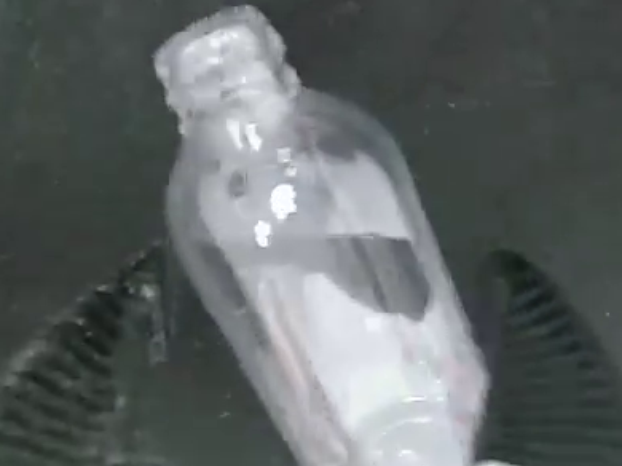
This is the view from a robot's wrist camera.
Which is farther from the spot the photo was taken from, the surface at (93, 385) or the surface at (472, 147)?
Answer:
surface at (472, 147)
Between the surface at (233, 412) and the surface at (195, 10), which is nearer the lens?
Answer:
surface at (195, 10)
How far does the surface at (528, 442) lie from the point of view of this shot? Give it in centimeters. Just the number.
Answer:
9.0
